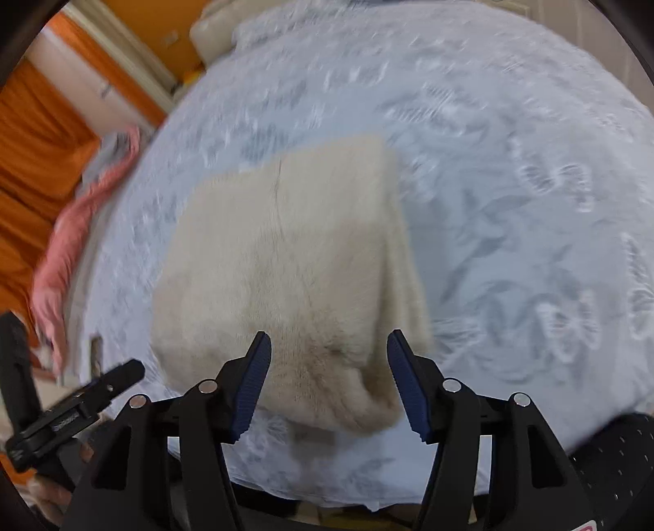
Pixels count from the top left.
distance camera the spot at pixel x=235, y=461
Report lengths in centimeters. -> 19.4 centimeters.
Checking: how far is the spot at pixel x=314, y=321 from my camera right now? Report lengths in centimeters. -> 14.2 centimeters.
Find the real distance, not the image one, between the spot at pixel x=314, y=321 and the spot at pixel x=487, y=97. Report lengths in centimeters. -> 38.1 centimeters.
